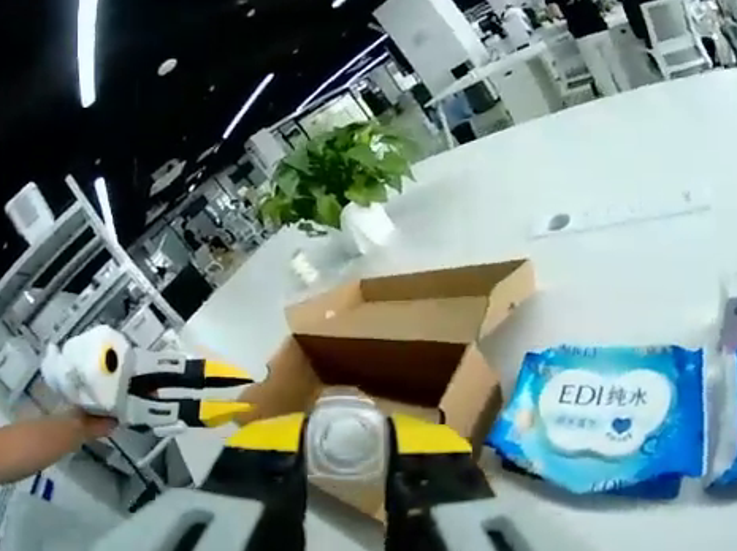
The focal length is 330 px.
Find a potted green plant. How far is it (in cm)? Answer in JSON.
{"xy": [335, 179], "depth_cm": 69.4}
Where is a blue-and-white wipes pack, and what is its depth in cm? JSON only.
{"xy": [601, 417], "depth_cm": 16.8}
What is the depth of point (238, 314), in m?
1.074
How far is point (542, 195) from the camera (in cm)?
50.6
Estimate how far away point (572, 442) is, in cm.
17.0
